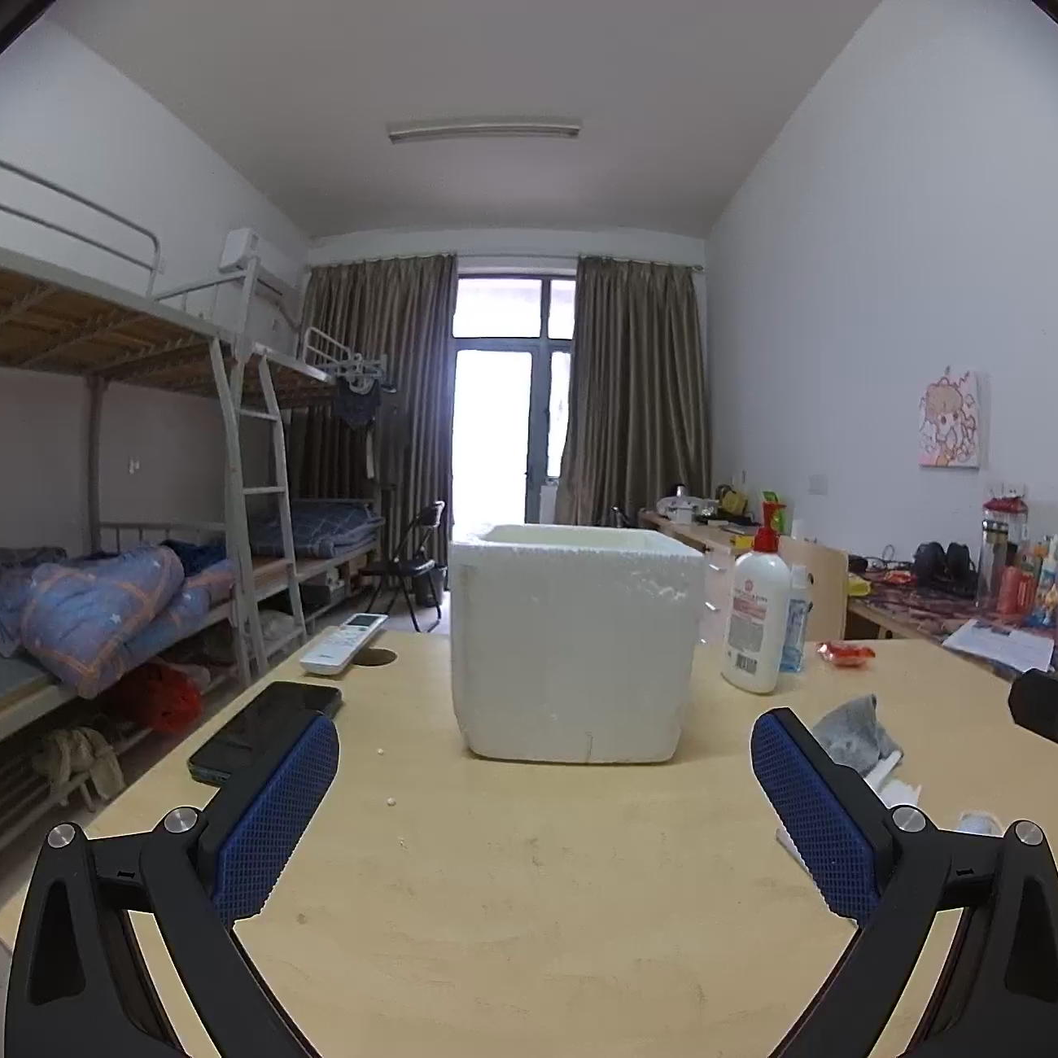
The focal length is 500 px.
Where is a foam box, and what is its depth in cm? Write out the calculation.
Position in the image: (578, 643)
Edge pixels: (449, 640), (696, 649)
Size in the image = sqrt((696 - 449)^2 + (649 - 640)^2) = 247 px
Actual size: about 17.1 cm
Depth = focal length * actual size / size in the image = 500 * 17.1 / 247 = 34.6 cm
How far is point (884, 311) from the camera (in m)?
1.39
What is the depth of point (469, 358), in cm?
373.6
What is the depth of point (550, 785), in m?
0.33
